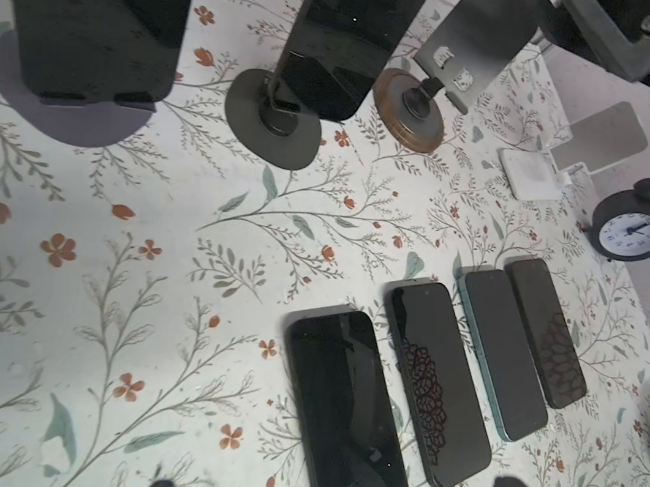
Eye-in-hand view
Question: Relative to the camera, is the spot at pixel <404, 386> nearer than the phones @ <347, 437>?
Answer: no

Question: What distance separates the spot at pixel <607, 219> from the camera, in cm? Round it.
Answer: Somewhere near 55 centimetres.

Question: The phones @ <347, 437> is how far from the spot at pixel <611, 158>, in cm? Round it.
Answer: ~43 centimetres

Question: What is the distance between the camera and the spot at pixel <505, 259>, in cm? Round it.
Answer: About 45 centimetres from the camera.

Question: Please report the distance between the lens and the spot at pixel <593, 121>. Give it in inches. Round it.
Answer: Somewhere near 19 inches.

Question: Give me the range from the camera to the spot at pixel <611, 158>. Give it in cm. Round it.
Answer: Roughly 47 centimetres.

